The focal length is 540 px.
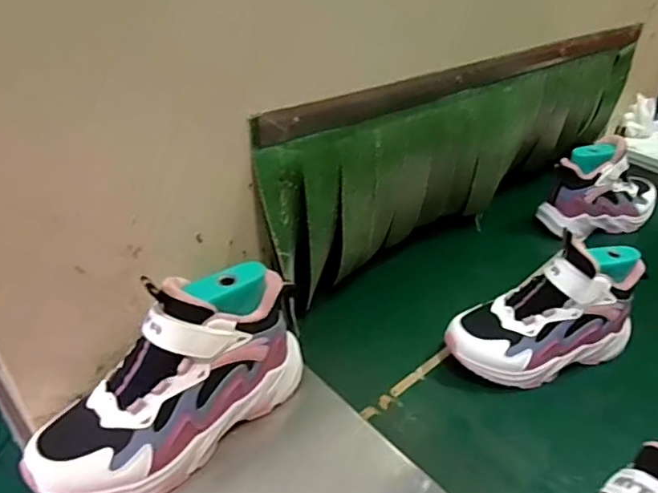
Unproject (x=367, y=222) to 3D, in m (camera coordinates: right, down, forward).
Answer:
(0.046, -0.028, 0.631)

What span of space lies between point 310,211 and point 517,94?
1.205ft

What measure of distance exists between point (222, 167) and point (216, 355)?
0.163 meters

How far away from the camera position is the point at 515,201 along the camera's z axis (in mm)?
858

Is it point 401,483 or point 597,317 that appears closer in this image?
point 401,483

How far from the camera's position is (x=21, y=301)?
0.422 meters

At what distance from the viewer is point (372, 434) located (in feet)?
1.632

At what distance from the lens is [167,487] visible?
0.447m

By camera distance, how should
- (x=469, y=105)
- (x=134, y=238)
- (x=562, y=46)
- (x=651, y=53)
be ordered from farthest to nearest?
(x=651, y=53), (x=562, y=46), (x=469, y=105), (x=134, y=238)

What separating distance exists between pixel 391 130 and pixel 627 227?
1.588 feet

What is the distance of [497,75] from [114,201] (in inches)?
18.94

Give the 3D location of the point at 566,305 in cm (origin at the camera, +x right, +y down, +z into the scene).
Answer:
(25.6, 6.4, 55.6)

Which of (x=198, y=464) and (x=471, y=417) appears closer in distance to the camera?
(x=198, y=464)

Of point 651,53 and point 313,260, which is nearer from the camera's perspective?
point 313,260

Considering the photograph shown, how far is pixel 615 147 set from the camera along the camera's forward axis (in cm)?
77.1

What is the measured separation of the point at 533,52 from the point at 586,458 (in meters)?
0.506

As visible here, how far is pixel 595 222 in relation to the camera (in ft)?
2.643

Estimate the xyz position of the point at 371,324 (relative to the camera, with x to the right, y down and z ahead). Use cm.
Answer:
(5.4, 9.4, 65.5)

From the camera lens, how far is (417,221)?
2.384 ft

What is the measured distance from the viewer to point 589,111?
0.899 metres

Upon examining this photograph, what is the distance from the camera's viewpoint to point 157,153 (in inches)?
17.64

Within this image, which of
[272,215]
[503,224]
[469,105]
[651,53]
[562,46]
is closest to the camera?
[272,215]

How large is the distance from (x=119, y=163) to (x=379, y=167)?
0.272 m
